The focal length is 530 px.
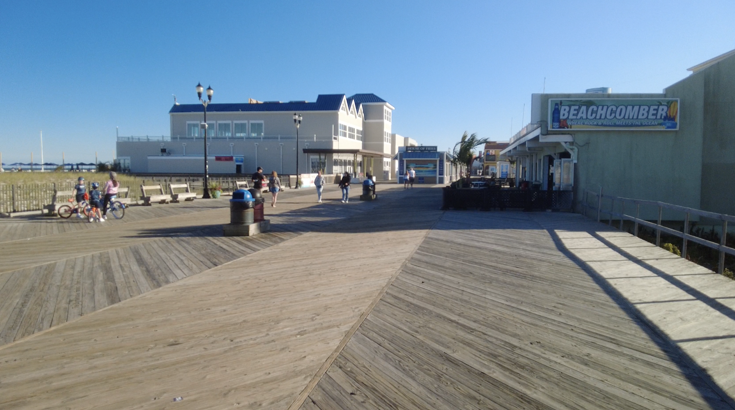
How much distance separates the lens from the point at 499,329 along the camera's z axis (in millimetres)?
5578

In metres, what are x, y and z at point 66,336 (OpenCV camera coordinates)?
(-3.11, 1.36, 5.52)

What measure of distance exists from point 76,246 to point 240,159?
46.6m

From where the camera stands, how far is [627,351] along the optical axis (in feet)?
16.3

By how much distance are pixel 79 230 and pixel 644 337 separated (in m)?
13.6

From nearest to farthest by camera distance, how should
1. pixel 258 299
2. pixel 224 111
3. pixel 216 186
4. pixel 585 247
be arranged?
pixel 258 299
pixel 585 247
pixel 216 186
pixel 224 111

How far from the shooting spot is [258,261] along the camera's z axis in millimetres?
9460

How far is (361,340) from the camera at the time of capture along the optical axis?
5170mm

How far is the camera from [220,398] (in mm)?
3971

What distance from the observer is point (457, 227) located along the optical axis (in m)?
13.9

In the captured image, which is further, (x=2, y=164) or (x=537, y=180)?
(x=2, y=164)

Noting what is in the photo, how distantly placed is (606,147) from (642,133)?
1.42 meters

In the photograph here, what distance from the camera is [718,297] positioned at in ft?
21.8

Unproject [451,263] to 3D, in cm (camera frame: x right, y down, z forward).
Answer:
(143, 100, 896)

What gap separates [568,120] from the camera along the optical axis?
19.8 m

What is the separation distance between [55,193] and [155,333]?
569 inches

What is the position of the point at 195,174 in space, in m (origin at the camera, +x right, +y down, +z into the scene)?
(-17.82, -3.17, 55.28)

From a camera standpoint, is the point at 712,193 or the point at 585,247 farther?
the point at 712,193

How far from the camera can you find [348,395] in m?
3.99

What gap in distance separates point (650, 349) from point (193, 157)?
5704 cm

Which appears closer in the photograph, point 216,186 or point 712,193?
point 712,193

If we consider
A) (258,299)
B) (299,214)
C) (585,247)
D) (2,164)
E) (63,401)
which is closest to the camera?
(63,401)

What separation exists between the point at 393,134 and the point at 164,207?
5950cm
